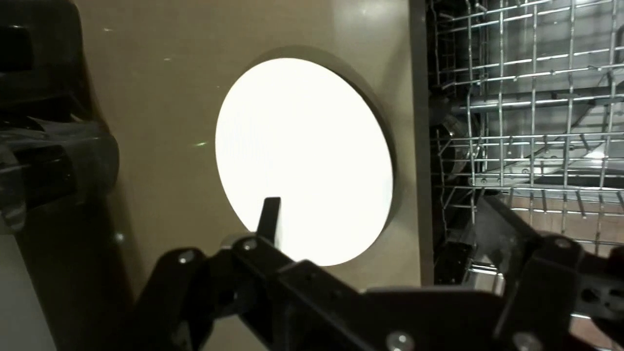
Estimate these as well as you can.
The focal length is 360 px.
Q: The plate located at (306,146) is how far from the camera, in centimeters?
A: about 33 cm
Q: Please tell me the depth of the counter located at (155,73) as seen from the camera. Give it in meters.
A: about 0.44 m
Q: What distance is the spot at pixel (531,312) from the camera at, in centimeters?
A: about 8 cm
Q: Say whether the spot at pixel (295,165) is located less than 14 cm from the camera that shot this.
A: no
